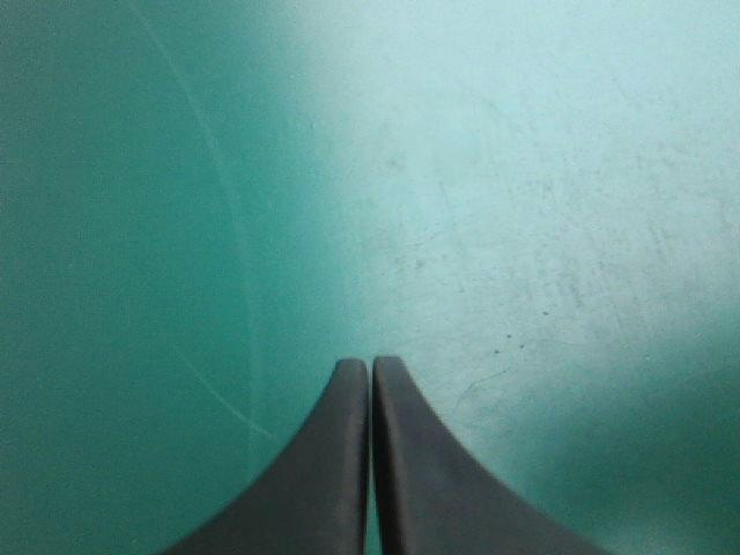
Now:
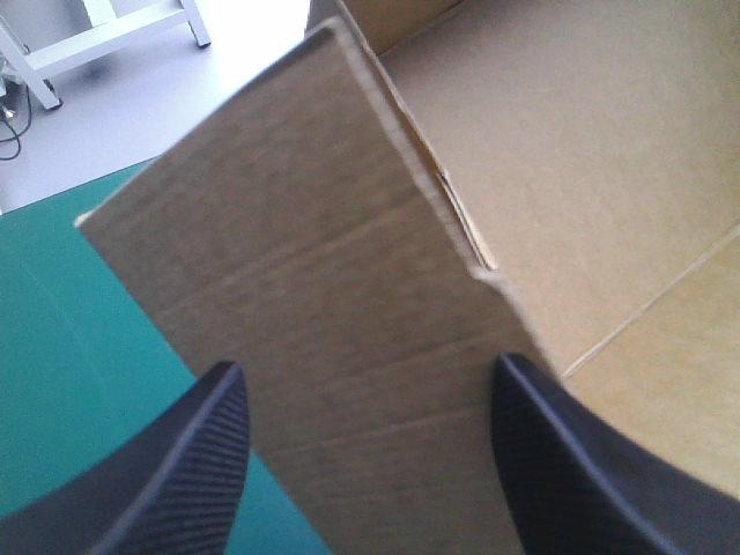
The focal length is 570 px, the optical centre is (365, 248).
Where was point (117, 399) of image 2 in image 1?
[279, 200]
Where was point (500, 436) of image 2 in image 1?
on the gripper
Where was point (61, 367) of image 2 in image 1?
[208, 142]
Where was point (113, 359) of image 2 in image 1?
[275, 148]
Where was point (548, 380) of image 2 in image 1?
on the gripper
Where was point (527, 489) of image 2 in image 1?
on the gripper
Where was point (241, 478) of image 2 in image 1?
on the gripper
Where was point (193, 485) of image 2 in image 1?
on the gripper
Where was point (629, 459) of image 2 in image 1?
on the gripper
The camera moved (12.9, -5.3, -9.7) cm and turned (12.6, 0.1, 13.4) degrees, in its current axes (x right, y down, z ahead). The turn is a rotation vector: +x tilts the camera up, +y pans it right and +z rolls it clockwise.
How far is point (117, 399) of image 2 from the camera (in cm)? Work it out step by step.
In image 1: (279, 200)
Lens distortion: small
Corrected for the turn = (279, 200) rotated by (-12.6, -0.1, -13.4) degrees = (283, 347)
Disparity in x = 283 - 117 = 166 px
Pixels from centre = 283 - 365 = -82 px
Depth = (focal length × move right - pixels from centre × move ahead) / disparity = (570 × 12.9 - (-82) × (-9.7)) / 166 = (7353 - 795.4) / 166 = 6557.6 / 166 = 39.5 cm
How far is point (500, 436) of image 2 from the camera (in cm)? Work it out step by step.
In image 1: it moves with the camera, so can't triangulate
Estimated depth ≈ 11.2 cm
